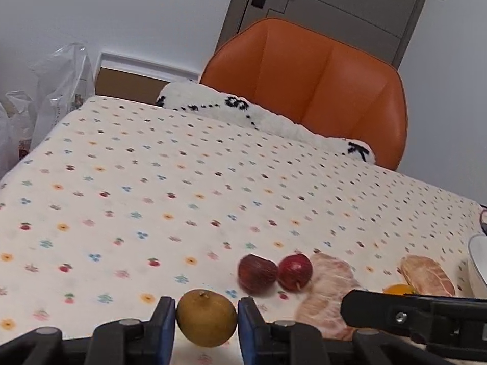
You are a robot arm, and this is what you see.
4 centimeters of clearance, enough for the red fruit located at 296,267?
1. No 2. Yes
2
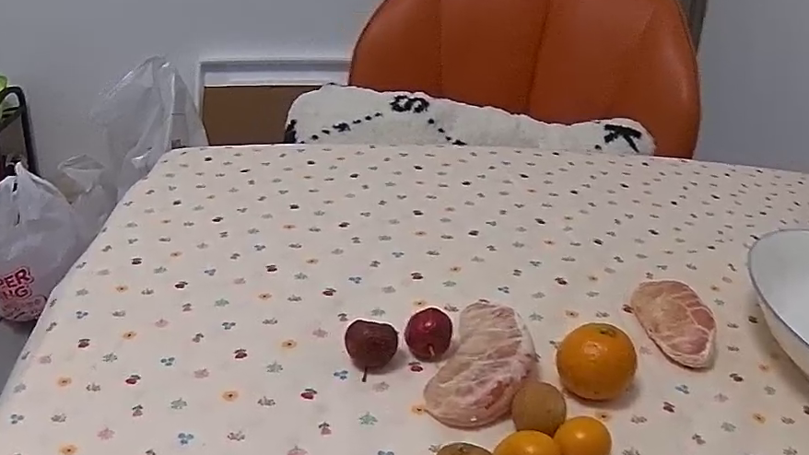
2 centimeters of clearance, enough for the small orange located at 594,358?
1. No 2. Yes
1
